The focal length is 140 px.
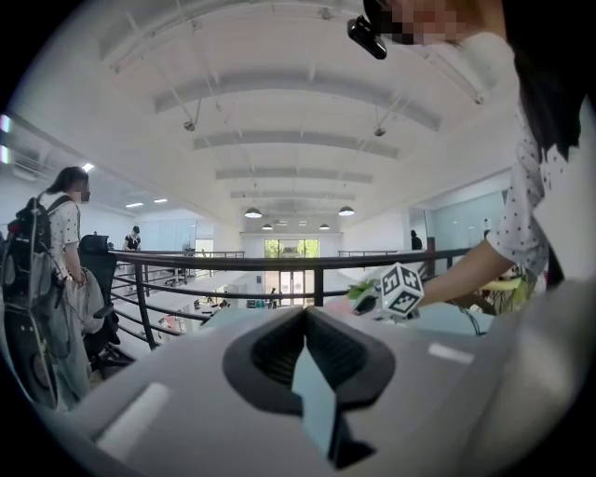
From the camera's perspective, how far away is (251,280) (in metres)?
7.536

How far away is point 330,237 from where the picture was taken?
629.4 centimetres

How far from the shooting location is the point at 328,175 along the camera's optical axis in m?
4.603

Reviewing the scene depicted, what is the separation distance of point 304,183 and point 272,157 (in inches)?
64.88

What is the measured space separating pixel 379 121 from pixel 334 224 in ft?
15.022

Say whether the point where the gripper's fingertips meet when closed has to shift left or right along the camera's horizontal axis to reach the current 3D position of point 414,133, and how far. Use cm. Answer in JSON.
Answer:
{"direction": "right", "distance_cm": 277.6}

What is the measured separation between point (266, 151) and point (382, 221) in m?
4.408

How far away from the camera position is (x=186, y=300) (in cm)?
276.2

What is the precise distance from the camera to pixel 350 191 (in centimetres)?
569.6

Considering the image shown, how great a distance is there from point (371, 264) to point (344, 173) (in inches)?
179.99

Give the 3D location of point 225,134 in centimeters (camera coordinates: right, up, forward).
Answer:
(-183.7, 251.9, 273.7)

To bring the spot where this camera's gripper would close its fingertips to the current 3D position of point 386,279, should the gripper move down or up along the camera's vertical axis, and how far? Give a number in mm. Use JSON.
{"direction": "down", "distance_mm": 46}

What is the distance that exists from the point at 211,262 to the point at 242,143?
11.194ft

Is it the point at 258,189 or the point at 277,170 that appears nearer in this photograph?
the point at 277,170

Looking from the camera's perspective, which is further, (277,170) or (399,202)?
(277,170)

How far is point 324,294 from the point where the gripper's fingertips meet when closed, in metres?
0.832

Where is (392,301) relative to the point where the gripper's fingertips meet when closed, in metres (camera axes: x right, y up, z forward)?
(0.180, -0.079, 0.133)

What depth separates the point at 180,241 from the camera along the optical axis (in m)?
4.532

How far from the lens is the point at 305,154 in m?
3.728

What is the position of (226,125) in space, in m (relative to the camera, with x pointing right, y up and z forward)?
(-1.675, 2.538, 2.448)

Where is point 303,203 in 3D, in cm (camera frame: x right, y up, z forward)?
(10.3, 151.0, 615.9)

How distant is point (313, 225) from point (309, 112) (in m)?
4.611

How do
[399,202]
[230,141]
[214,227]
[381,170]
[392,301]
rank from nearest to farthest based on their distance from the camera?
[392,301] → [230,141] → [399,202] → [381,170] → [214,227]

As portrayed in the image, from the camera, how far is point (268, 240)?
6.277 metres

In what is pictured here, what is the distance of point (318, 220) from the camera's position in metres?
6.458

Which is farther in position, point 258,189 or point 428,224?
point 258,189

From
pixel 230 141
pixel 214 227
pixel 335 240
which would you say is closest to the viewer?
pixel 230 141
